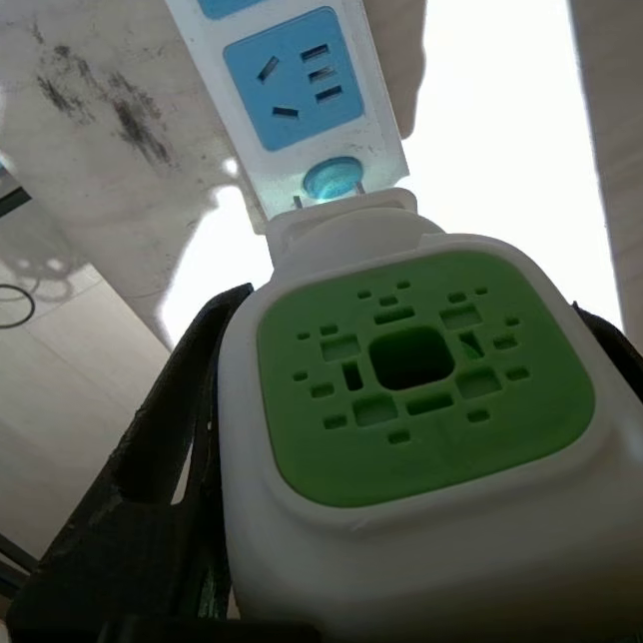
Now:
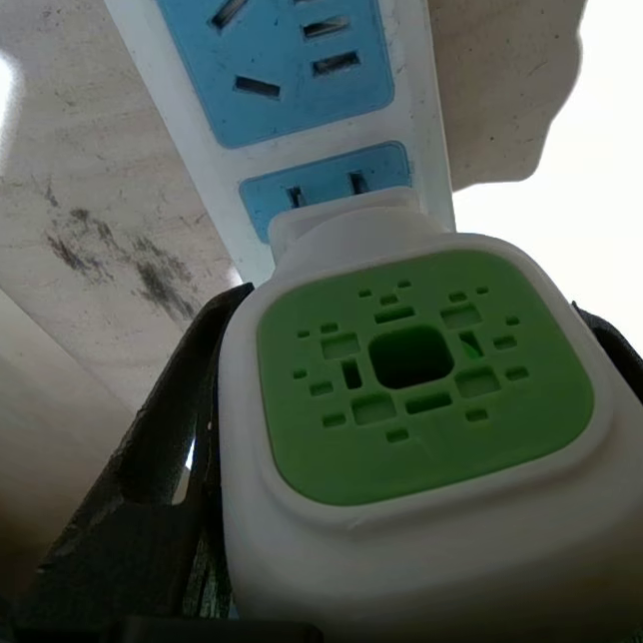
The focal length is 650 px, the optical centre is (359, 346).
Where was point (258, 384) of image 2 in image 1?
on the gripper
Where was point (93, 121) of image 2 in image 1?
out of view
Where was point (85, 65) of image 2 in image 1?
out of view
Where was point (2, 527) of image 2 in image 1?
hidden
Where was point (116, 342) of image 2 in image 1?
[102, 193]
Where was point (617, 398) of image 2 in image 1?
on the gripper
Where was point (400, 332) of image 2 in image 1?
on the gripper
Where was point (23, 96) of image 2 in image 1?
out of view
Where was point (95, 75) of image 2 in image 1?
out of view
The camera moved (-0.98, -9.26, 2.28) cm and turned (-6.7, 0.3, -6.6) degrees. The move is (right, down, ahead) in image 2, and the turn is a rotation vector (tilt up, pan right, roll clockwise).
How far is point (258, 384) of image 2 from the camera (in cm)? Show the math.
Same point in image 1: it moves with the camera, so can't triangulate
Depth by eye: about 8.0 cm
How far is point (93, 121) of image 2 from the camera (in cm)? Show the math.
Same point in image 1: out of view, so can't triangulate
Depth by eye: about 15.0 cm
